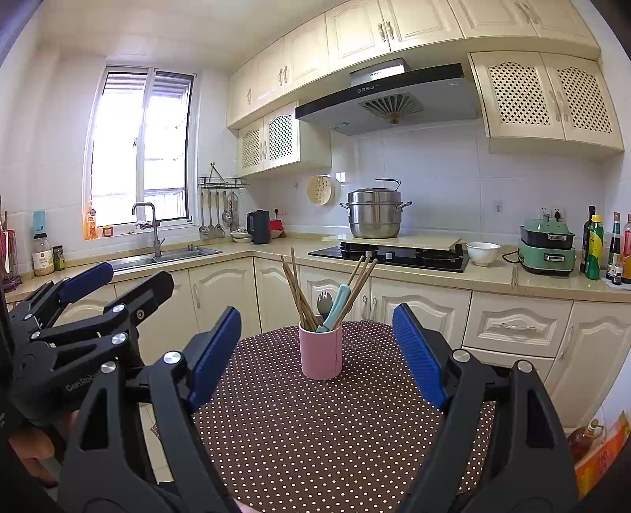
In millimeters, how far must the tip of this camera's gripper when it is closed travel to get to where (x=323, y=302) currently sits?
358

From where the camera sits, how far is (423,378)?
0.077 m

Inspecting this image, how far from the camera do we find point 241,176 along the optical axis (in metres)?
1.949

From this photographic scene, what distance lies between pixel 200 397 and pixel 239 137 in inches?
86.16

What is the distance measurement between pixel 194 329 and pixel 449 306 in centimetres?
125.5

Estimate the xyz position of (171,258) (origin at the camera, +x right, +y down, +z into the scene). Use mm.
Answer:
(-866, 88, 1263)

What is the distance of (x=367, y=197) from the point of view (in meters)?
1.151

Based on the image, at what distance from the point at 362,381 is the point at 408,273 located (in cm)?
52.6

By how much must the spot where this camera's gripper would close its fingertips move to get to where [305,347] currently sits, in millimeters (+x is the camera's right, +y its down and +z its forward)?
(-21, 152, 289)

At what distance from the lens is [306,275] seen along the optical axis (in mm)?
1195

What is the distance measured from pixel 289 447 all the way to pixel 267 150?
1.759 m

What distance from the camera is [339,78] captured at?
3.725 feet

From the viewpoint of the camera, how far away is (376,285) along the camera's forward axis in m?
0.941

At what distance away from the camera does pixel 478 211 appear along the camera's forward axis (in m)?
1.093

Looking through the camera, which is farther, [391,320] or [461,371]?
[391,320]

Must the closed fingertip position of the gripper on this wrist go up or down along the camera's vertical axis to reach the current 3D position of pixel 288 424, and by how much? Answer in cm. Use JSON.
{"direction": "down", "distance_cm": 24.3}

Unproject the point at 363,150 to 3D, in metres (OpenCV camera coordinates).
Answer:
(0.311, -0.619, 1.517)

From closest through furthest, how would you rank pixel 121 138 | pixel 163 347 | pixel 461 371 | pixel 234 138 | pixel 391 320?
pixel 461 371
pixel 391 320
pixel 163 347
pixel 121 138
pixel 234 138

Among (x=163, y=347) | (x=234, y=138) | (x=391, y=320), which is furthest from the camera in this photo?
(x=234, y=138)

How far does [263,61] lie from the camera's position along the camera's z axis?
1432 mm

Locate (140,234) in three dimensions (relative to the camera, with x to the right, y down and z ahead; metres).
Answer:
(-1.235, -0.065, 1.385)

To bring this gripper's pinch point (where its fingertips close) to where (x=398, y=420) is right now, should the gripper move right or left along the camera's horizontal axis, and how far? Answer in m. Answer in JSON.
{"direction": "right", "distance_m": 0.126}

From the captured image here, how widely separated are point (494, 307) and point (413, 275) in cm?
32.6

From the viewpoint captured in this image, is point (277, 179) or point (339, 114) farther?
point (277, 179)

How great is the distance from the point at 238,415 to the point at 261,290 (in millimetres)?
1193

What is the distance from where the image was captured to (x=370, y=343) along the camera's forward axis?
1.768 ft
